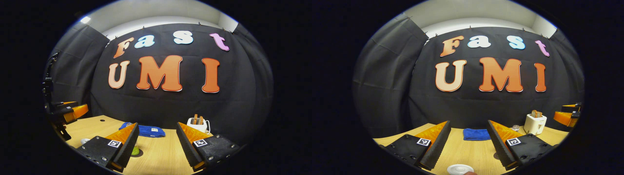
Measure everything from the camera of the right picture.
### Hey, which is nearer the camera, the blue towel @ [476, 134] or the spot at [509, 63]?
blue towel @ [476, 134]

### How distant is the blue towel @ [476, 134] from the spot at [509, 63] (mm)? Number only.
708

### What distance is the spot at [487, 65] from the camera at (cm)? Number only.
63.3

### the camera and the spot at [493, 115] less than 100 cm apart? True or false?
true

